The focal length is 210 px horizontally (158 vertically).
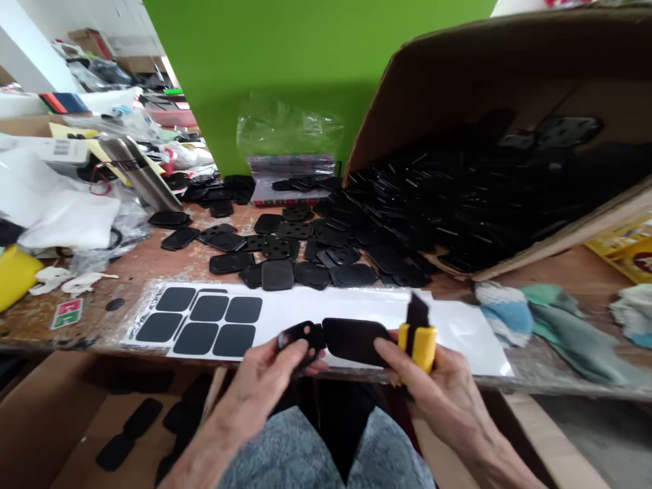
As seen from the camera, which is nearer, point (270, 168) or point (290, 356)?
point (290, 356)

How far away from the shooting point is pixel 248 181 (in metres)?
0.615

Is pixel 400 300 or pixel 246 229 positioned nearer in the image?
pixel 400 300

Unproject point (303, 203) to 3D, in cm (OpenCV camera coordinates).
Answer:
(-6.6, -14.9, 58.0)

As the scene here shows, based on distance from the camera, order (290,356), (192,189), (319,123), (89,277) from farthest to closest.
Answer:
(192,189), (319,123), (89,277), (290,356)

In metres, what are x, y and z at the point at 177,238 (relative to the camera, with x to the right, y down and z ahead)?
(-0.347, -0.020, 0.459)

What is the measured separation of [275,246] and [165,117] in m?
1.186

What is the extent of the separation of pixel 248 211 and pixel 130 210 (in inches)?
11.30

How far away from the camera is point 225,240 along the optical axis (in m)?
0.463

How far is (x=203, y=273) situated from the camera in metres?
0.396

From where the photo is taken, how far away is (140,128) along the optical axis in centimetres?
84.0

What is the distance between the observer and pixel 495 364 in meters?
0.320

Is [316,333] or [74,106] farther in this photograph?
[74,106]

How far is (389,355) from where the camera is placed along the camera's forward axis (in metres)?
0.205

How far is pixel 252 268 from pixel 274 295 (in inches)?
3.34

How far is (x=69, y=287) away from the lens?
0.337 m

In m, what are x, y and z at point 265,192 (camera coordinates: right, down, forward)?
(-0.169, -0.192, 0.573)

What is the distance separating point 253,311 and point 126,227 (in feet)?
1.350

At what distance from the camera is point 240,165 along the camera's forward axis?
58.2 centimetres

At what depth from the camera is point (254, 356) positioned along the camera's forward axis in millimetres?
211

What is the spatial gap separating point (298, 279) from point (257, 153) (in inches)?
18.23

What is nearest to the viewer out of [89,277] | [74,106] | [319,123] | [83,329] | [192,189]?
[83,329]

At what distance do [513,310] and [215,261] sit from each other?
507 mm
